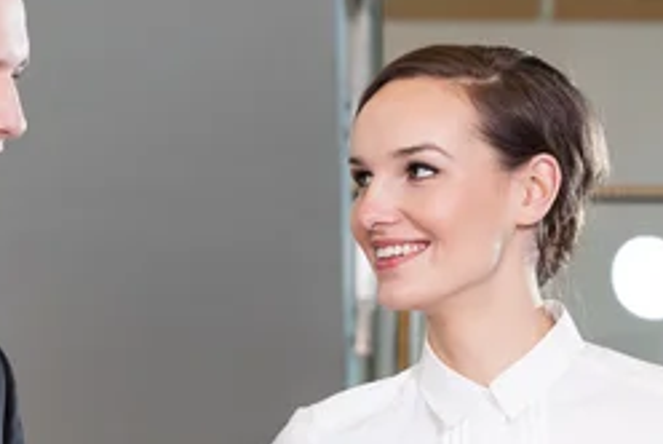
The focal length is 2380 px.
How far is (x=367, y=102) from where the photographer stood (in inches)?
82.8

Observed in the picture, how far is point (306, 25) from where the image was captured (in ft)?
22.2

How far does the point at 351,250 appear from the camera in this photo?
765 centimetres

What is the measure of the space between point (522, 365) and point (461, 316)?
0.08 m

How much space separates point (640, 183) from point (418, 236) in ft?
37.6

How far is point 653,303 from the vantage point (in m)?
8.33

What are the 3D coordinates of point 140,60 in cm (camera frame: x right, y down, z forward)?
(-55, -47, 685)

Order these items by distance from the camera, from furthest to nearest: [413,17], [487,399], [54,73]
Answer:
[413,17] > [54,73] > [487,399]

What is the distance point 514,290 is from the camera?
2.09 meters

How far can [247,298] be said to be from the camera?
764 cm

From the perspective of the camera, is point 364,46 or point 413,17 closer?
point 364,46

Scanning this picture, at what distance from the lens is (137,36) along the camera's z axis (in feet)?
22.3

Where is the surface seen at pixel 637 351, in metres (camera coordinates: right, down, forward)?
(1.07, 0.46, 8.43)

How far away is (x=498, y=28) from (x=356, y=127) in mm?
11336

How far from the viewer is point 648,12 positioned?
13.5 meters

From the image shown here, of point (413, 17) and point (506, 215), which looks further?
point (413, 17)

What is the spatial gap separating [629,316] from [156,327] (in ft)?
5.62

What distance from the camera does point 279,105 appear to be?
22.9 feet

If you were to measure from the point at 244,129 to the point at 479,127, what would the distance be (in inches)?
198

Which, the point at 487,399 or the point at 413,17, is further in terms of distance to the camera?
the point at 413,17

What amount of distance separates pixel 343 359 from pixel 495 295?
570 centimetres

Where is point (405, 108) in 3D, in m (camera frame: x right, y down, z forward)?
(0.06, -0.10, 2.06)

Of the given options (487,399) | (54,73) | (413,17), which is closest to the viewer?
(487,399)
